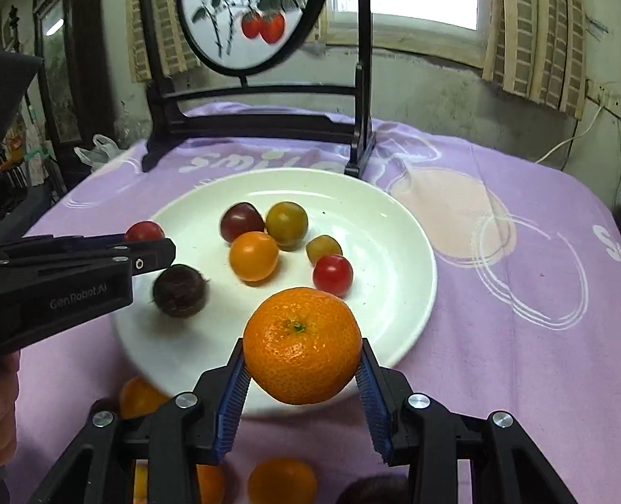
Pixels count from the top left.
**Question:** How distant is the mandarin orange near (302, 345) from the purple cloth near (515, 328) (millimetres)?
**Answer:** 192 mm

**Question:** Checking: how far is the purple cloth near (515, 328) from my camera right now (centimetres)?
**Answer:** 18.3 cm

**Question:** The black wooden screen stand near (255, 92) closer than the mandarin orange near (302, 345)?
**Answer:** No

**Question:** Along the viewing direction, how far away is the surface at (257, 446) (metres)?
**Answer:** 0.141 m

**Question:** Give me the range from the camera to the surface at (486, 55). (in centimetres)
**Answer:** 56.2 cm

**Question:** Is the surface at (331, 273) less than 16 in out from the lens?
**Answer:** Yes

